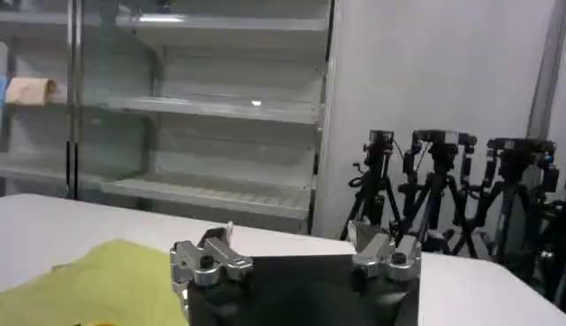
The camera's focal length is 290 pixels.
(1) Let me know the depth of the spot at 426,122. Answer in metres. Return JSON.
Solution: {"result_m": 1.57}
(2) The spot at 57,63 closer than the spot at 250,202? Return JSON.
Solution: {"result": false}
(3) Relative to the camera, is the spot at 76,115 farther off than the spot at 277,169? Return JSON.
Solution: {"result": false}
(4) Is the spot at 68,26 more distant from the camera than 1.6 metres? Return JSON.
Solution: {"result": false}
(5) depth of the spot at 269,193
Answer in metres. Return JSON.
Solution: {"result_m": 1.35}
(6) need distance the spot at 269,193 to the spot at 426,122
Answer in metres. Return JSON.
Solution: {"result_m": 0.94}
